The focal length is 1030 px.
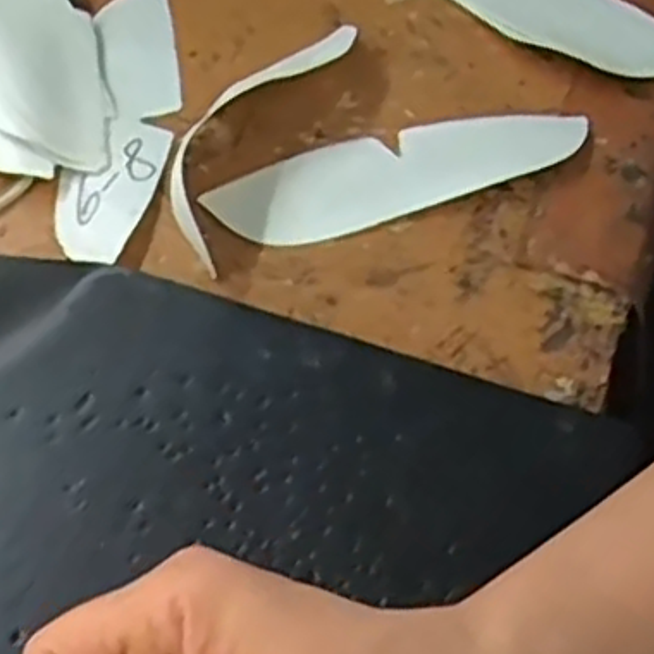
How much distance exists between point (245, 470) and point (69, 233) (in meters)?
0.160

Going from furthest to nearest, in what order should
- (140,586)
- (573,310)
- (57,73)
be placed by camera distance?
(57,73), (573,310), (140,586)

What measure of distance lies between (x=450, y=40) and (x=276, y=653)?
0.401 meters

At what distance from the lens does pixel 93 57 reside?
55.3cm

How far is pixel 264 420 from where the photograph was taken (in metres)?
0.437

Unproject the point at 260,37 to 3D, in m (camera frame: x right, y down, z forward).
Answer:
(-0.038, -0.166, 0.584)

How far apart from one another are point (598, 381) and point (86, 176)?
0.269m

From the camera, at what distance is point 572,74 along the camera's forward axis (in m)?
0.548

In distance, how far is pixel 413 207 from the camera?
52.6cm

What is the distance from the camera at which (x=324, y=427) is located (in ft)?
1.424

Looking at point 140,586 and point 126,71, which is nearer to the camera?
point 140,586

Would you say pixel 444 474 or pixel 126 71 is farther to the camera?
pixel 126 71

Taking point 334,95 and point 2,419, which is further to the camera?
point 334,95

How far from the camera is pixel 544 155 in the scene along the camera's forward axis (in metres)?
0.528

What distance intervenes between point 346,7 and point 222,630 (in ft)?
1.361

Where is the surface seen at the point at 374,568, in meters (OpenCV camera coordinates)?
(0.019, 0.094, 0.407)

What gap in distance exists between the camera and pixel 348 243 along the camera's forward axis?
504 millimetres

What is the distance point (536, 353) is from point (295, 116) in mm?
183

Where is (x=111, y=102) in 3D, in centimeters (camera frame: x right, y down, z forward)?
(-11.5, -11.9, 54.1)

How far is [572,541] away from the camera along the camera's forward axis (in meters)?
0.320

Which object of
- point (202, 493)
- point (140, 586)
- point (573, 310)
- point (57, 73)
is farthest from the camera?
point (57, 73)

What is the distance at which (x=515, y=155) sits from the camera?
0.532m

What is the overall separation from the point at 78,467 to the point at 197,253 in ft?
0.421
